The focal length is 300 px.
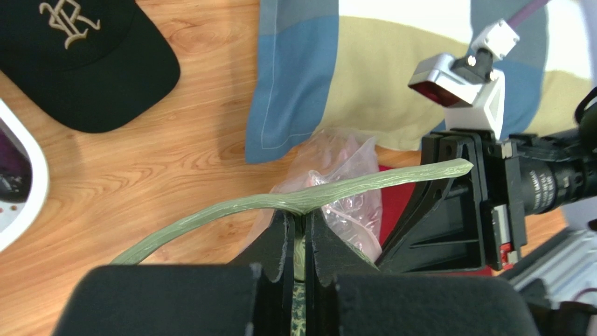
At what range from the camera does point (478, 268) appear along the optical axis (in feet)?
0.727

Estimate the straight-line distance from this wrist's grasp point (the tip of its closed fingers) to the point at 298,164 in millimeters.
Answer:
293

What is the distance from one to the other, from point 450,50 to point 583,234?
2.042 feet

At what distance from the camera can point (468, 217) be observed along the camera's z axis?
223 mm

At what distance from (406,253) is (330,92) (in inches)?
8.29

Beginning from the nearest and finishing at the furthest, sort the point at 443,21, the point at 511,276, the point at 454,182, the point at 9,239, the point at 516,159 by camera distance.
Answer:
the point at 516,159
the point at 454,182
the point at 9,239
the point at 443,21
the point at 511,276

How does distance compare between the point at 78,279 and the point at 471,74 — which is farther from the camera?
the point at 78,279

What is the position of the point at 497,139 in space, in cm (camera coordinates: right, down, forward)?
(13.4, -2.1, 20.7)

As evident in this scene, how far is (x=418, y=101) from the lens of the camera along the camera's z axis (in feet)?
1.324

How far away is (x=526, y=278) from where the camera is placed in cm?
60.3

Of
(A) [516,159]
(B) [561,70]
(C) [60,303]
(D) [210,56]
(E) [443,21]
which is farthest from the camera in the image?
(B) [561,70]

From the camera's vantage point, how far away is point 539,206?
0.217 meters

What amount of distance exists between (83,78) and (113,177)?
118 mm

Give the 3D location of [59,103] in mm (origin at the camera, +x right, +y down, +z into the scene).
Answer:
(-281, -77, 345)

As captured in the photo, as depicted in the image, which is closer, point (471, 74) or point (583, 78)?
point (471, 74)

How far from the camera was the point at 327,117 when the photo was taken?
0.380 m

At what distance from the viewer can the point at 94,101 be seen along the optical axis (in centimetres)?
35.1

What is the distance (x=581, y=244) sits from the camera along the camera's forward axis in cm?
68.1

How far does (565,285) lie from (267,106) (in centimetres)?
73.1

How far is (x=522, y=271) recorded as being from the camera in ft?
2.004

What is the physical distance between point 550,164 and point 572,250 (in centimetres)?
64.4

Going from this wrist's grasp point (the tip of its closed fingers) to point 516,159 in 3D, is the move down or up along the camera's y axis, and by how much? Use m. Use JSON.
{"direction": "up", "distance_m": 0.027}

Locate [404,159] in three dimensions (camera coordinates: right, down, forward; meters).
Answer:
(0.178, -0.019, 0.527)

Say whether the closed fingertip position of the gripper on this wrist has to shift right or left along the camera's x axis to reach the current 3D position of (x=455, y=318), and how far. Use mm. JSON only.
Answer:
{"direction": "right", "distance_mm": 16}

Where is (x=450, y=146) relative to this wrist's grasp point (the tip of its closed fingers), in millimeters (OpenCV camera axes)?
(105, -36, 63)

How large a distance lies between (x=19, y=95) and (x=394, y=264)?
17.40 inches

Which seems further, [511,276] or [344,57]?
[511,276]
